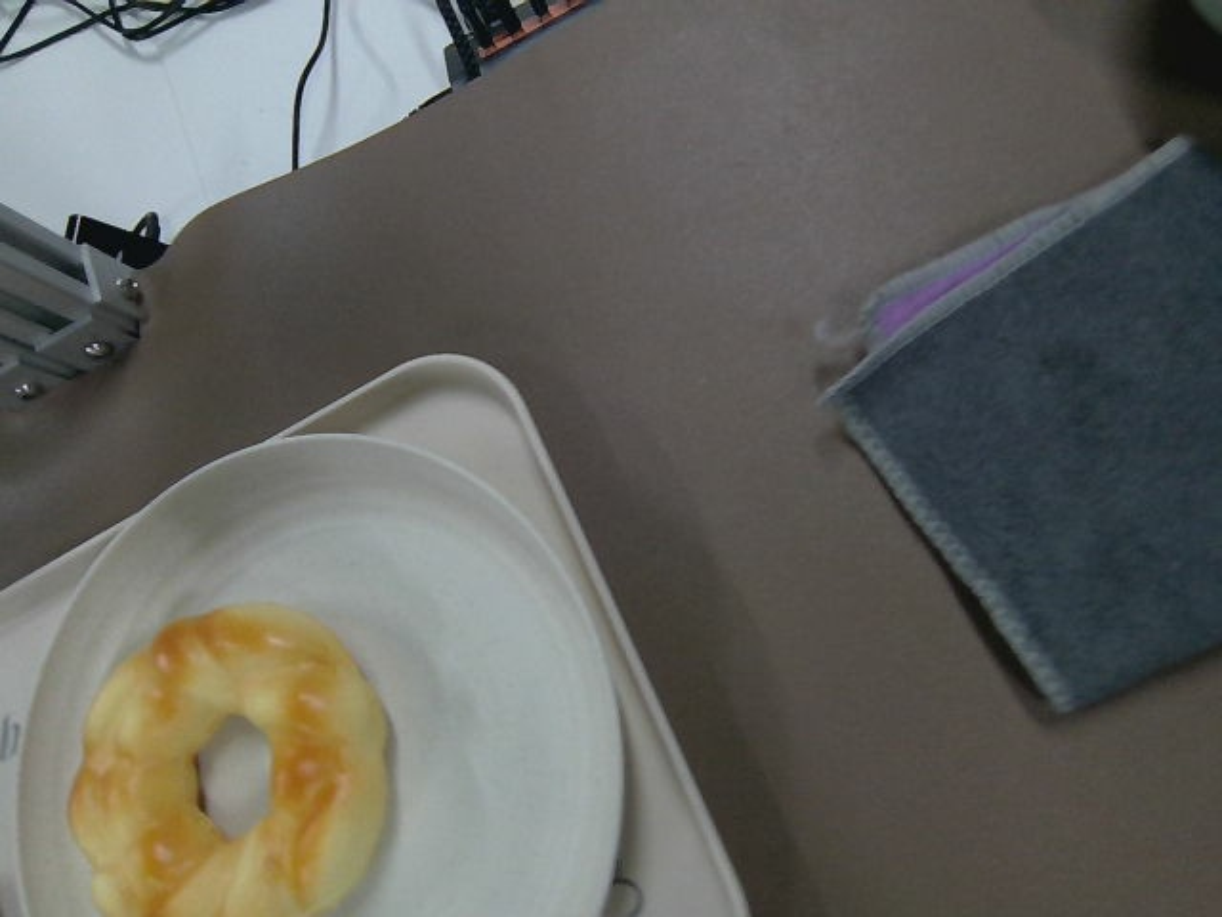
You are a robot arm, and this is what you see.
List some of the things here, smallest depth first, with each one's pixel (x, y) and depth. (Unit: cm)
1. gray cloth: [1043, 398], 24.9 cm
2. beige tray: [673, 860], 25.1 cm
3. white round plate: [489, 673], 27.1 cm
4. bread ring: [134, 814], 27.1 cm

